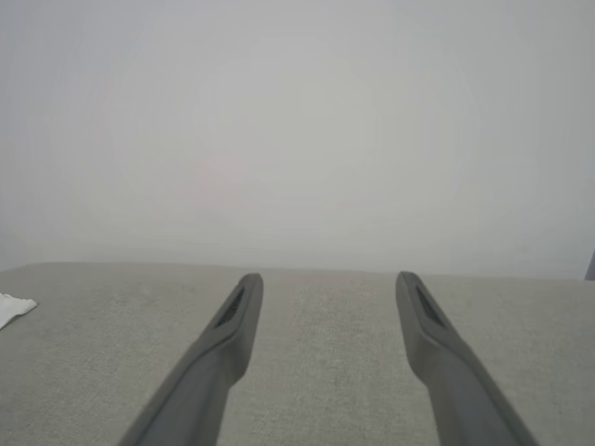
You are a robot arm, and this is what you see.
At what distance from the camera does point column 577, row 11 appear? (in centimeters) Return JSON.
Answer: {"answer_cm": 31.9}
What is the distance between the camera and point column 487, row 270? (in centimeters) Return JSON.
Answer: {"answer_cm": 46.7}
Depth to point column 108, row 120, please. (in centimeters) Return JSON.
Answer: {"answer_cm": 50.1}
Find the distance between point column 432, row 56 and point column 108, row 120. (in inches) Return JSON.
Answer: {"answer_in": 18.1}
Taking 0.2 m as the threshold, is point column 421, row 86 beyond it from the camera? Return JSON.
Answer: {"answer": true}
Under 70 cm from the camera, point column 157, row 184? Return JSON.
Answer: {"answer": true}
